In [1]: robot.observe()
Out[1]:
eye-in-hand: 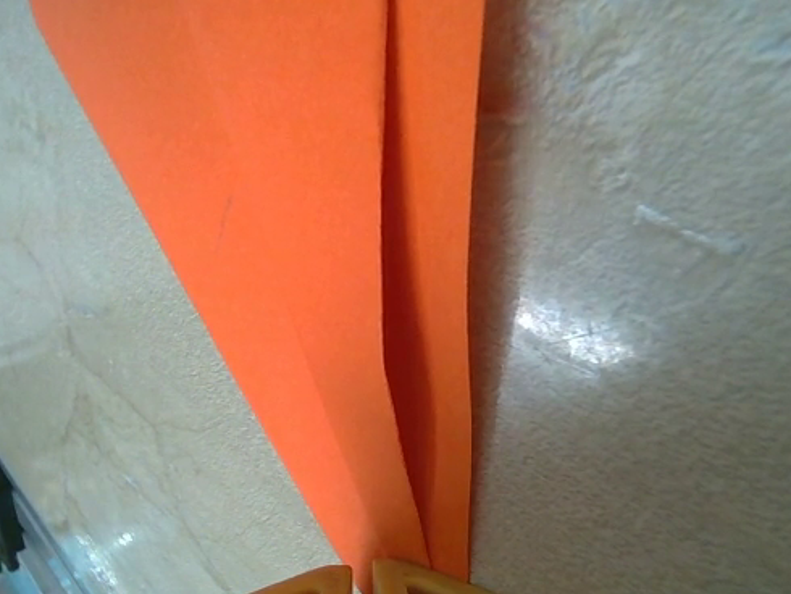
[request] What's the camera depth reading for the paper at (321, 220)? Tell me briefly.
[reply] Close to 7.5 centimeters.
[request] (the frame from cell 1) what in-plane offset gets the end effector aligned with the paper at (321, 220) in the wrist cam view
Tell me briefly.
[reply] I'd say 0.6 centimeters to the left and 5.3 centimeters up.
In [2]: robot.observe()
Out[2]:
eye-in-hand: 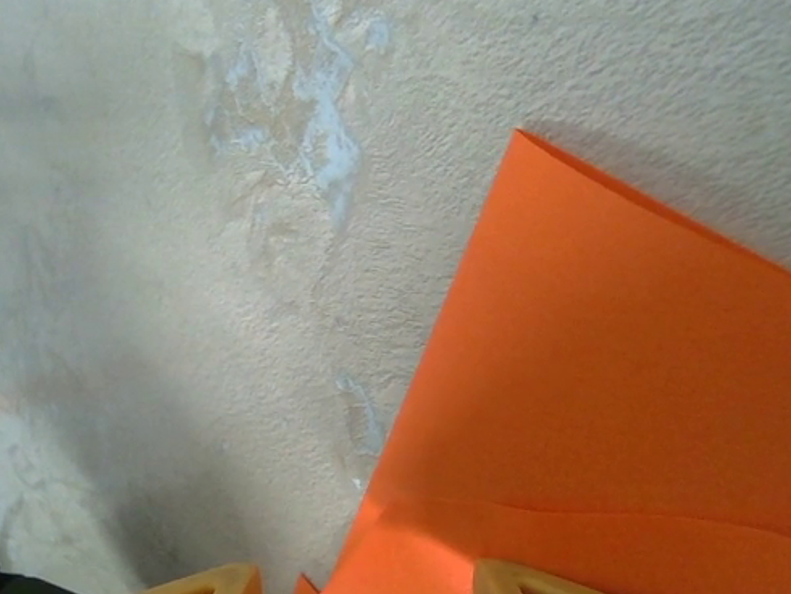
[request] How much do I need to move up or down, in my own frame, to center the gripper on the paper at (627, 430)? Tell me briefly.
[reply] Around 3.3 centimeters up, I think.
